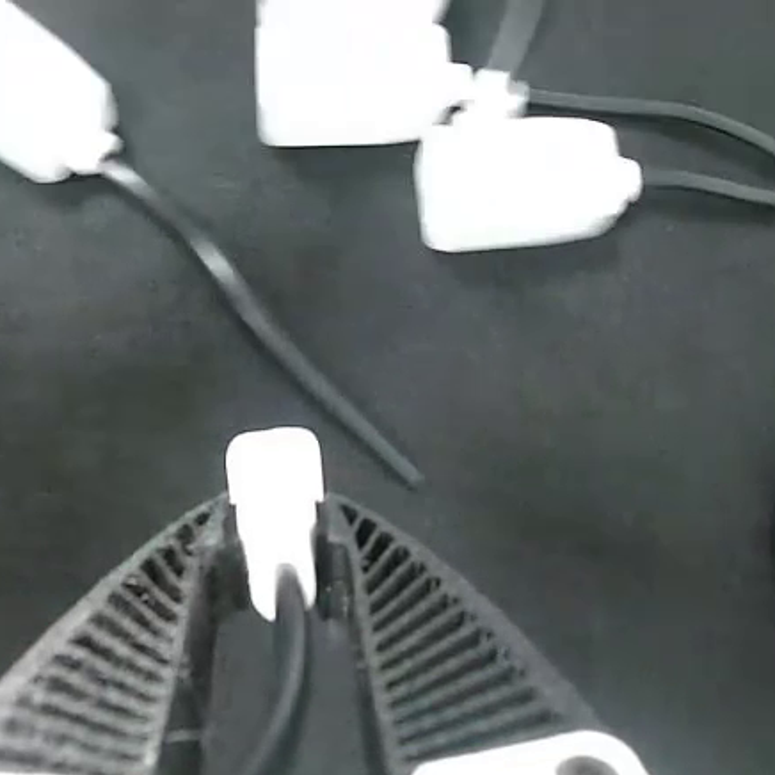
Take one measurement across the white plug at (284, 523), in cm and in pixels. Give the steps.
Real span ≈ 1.3 cm
Edges: (236, 528), (317, 520)
Span in the image = √((317 - 236)² + (528 - 520)²) = 81 px
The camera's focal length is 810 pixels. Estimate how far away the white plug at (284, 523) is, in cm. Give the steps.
Distance = focal length · real span / span in the image = 810 · 1.3 / 81 = 13.0 cm
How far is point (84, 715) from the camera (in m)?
0.085
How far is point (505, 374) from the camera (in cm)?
22.5
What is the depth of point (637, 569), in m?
0.215
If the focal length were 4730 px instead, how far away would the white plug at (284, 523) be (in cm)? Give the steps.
Distance = focal length · real span / span in the image = 4730 · 1.3 / 81 = 75.9 cm
